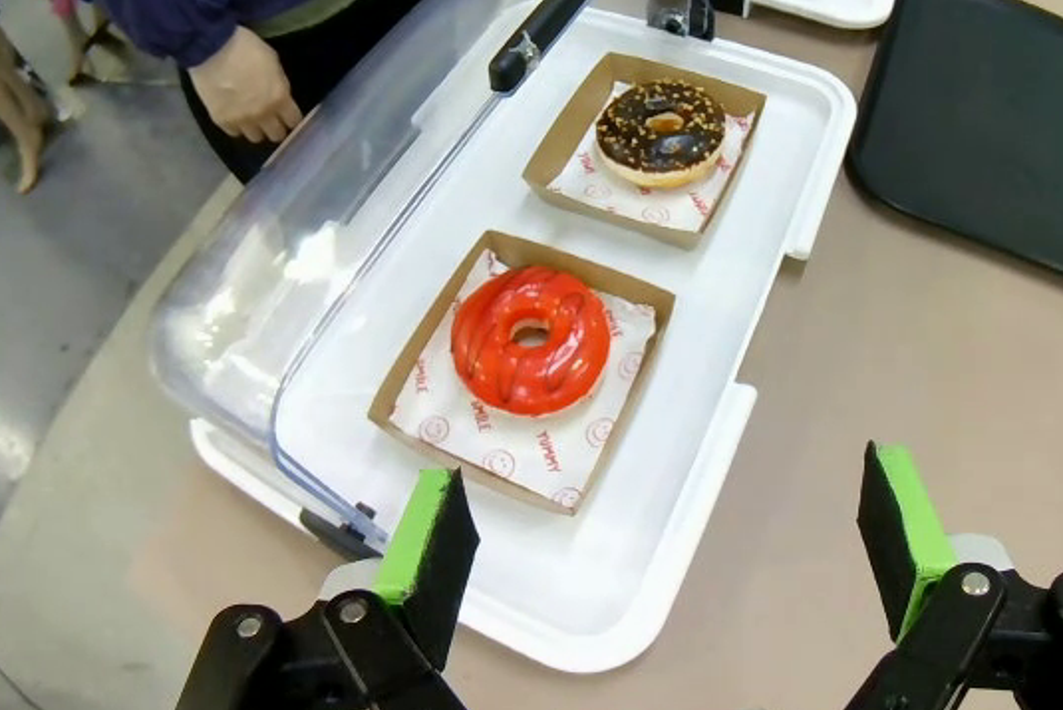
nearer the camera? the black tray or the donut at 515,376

donut

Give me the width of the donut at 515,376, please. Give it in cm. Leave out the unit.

9.1

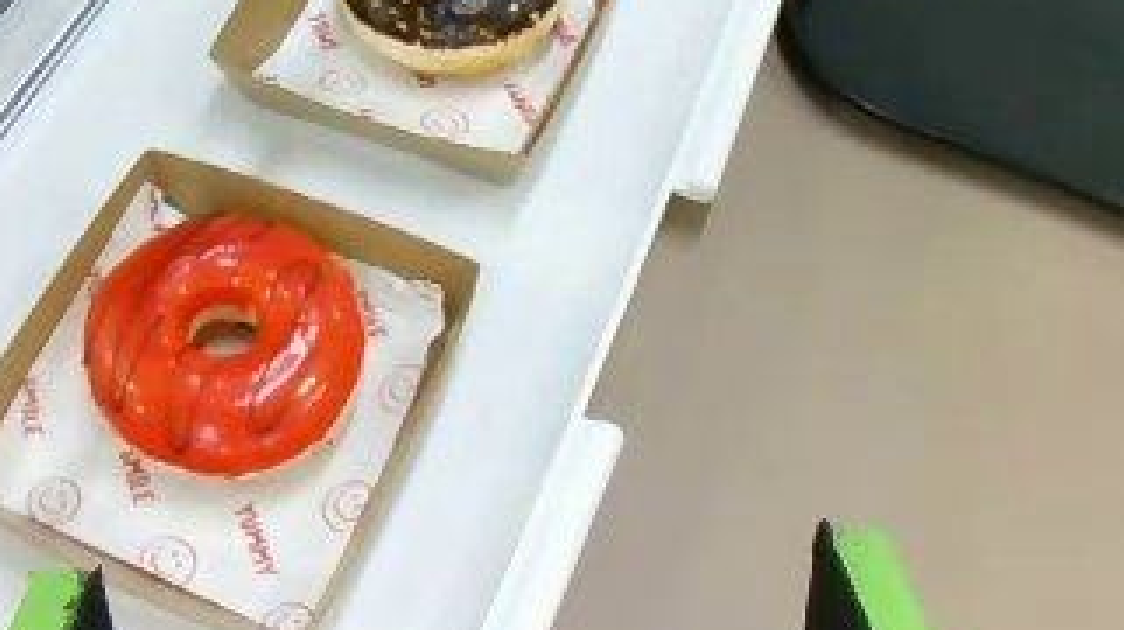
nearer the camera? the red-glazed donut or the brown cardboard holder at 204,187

red-glazed donut

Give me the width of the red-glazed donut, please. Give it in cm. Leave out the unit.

9.2

